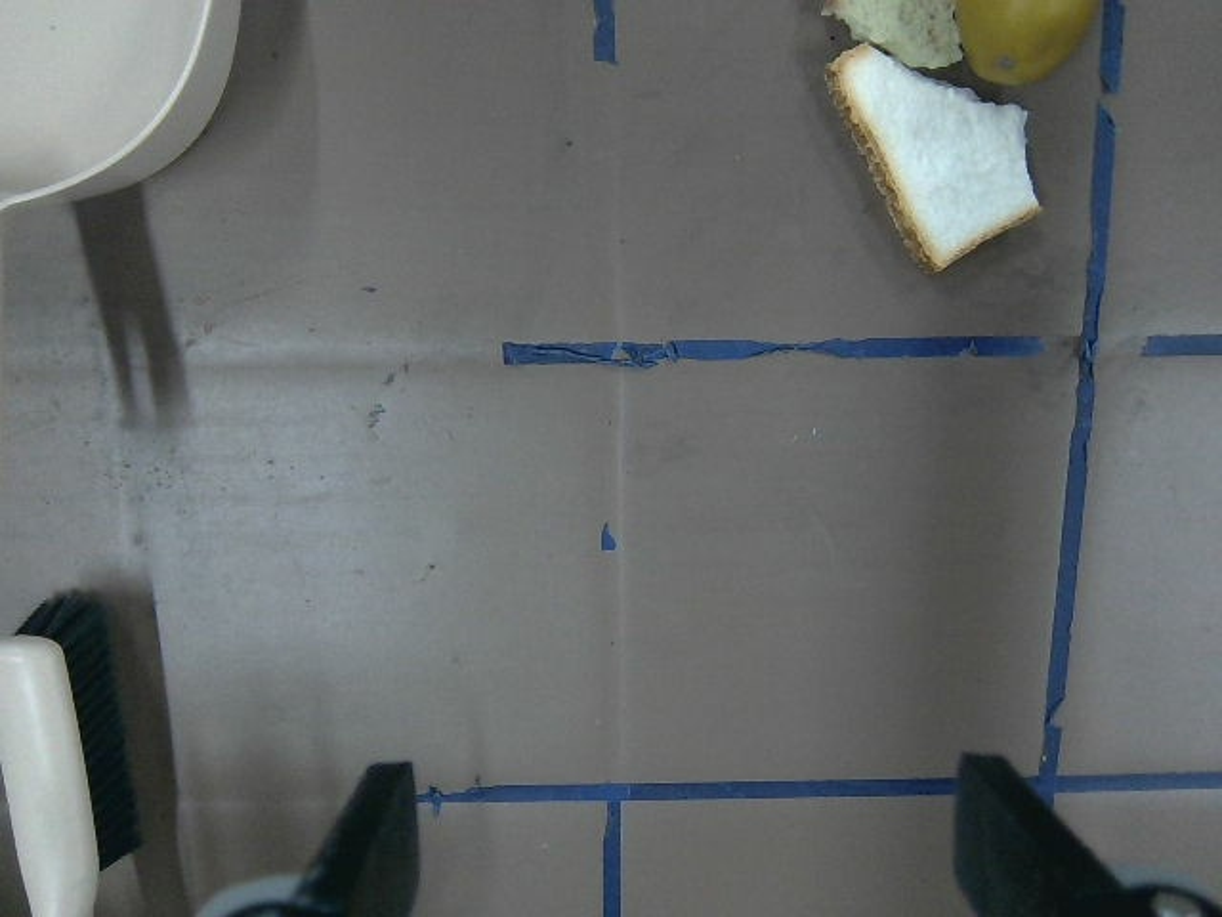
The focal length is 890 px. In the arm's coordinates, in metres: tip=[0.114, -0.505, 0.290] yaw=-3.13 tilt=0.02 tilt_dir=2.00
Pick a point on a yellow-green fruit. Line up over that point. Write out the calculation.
Yellow-green fruit: pixel (1016, 39)
Spot straight below the gripper: (635, 497)
Gap right in the image ≈ 0.161 m
Gap up in the image ≈ 0.199 m
Image right, in the arm's axes = (cos(yaw), sin(yaw)) = (cos(-3.13), sin(-3.13)) = (-1.000, -0.012)
Image up, in the arm's axes = (-sin(yaw), cos(yaw)) = (0.012, -1.000)
Move = gap right * image right + gap up * image up = 0.161 * (-1.000, -0.012) + 0.199 * (0.012, -1.000) = (-0.159, -0.201) m
New position = tip + move = (0.114, -0.505) + (-0.159, -0.201) = (-0.045, -0.706) m
Length of the move = sqrt((-0.159)^2 + (-0.201)^2) = 0.256 m
Lined up to begin with (within 0.02 m)? 0.256 >= 0.02, so no
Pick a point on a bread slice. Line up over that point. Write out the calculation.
Bread slice: pixel (944, 151)
Spot straight below the gripper: (635, 497)
Gap right in the image ≈ 0.145 m
Gap up in the image ≈ 0.161 m
Image right, in the arm's axes = (cos(yaw), sin(yaw)) = (cos(-3.13), sin(-3.13)) = (-1.000, -0.012)
Image up, in the arm's axes = (-sin(yaw), cos(yaw)) = (0.012, -1.000)
Move = gap right * image right + gap up * image up = 0.145 * (-1.000, -0.012) + 0.161 * (0.012, -1.000) = (-0.143, -0.163) m
New position = tip + move = (0.114, -0.505) + (-0.143, -0.163) = (-0.029, -0.668) m
Length of the move = sqrt((-0.143)^2 + (-0.163)^2) = 0.217 m
Lined up to begin with (within 0.02 m)? 0.217 >= 0.02, so no
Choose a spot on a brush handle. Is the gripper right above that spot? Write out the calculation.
Brush handle: pixel (41, 736)
Spot straight below the gripper: (635, 497)
Gap right in the image ≈ -0.286 m
Gap up in the image ≈ -0.100 m
Image right, in the arm's axes = (cos(yaw), sin(yaw)) = (cos(-3.13), sin(-3.13)) = (-1.000, -0.012)
Image up, in the arm's axes = (-sin(yaw), cos(yaw)) = (0.012, -1.000)
Move = gap right * image right + gap up * image up = -0.286 * (-1.000, -0.012) + (-0.100) * (0.012, -1.000) = (0.285, 0.103) m
New position = tip + move = (0.114, -0.505) + (0.285, 0.103) = (0.399, -0.402) m
Length of the move = sqrt(0.285^2 + 0.103^2) = 0.303 m
Lined up (within 0.02 m)? 0.303 >= 0.02, so no
